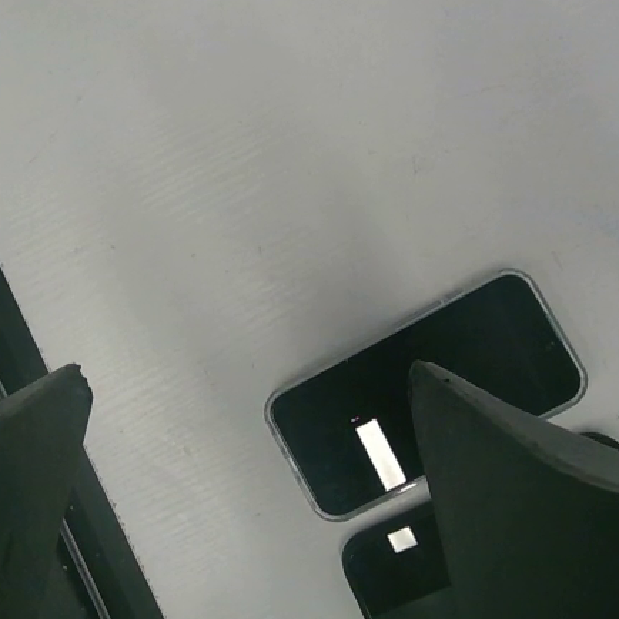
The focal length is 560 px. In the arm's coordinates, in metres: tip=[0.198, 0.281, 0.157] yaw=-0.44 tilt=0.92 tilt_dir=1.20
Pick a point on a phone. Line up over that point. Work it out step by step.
Phone: at (343, 428)
Spot straight below the gripper: (277, 355)
Error right in the picture ~ 0.034 m
Error up in the picture ~ -0.037 m
Picture right, in the arm's axes = (cos(yaw), sin(yaw)) = (cos(-0.44), sin(-0.44)) = (0.905, -0.426)
Picture up, in the arm's axes = (-sin(yaw), cos(yaw)) = (0.426, 0.905)
Move = error right * picture right + error up * picture up = 0.034 * (0.905, -0.426) + (-0.037) * (0.426, 0.905) = (0.015, -0.048) m
New position = tip + move = (0.198, 0.281) + (0.015, -0.048) = (0.213, 0.233) m
Distance to move = sqrt(0.015**2 + (-0.048)**2) = 0.050 m
Lined up to begin with (within 0.02 m)? 0.050 >= 0.02, so no
